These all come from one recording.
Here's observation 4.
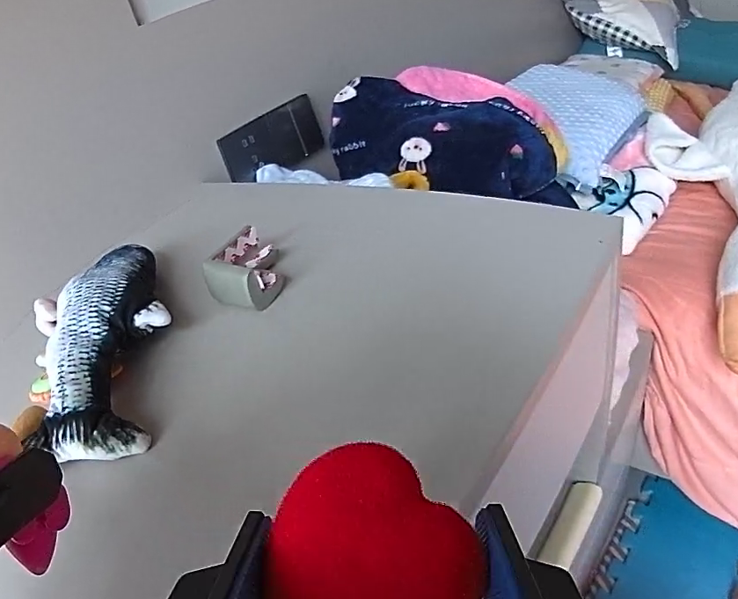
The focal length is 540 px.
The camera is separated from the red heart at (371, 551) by 0.095 metres.
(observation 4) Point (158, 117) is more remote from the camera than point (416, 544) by 0.484 metres.
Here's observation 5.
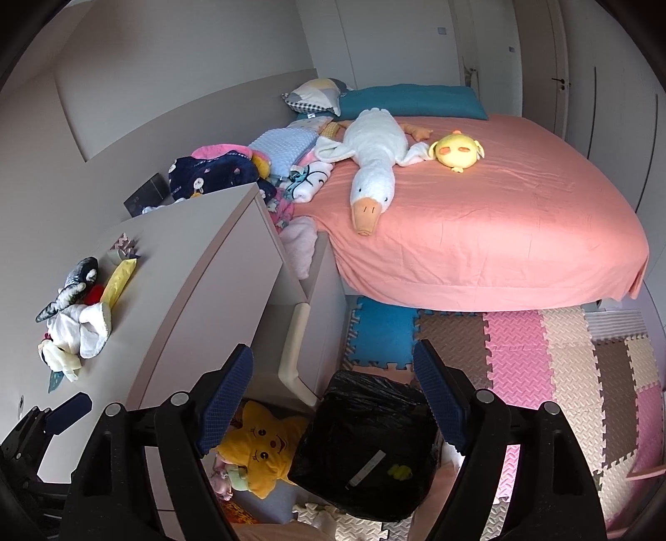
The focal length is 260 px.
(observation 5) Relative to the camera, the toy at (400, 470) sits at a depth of 0.584 metres.
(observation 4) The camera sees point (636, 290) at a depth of 0.709 metres.
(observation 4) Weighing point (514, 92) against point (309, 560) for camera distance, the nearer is point (309, 560).
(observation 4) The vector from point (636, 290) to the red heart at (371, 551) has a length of 0.726 metres.
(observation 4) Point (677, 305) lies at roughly 0.671 metres from the camera.
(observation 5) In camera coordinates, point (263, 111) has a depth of 1.226 metres.
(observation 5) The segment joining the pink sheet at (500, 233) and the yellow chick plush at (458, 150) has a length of 0.380 metres.
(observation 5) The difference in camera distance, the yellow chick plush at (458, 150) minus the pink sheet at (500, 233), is 0.141 metres.
